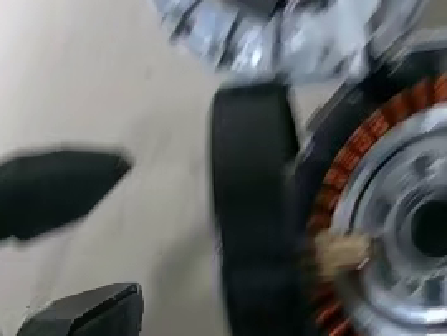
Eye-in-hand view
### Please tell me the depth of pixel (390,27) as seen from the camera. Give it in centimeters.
16.3

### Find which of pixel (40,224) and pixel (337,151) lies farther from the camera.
pixel (40,224)

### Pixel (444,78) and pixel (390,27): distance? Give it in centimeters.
1.9

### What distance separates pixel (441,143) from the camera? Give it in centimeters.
15.1

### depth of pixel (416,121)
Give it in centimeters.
15.8

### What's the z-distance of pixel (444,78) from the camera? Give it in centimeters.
15.8

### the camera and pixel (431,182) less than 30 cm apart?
yes

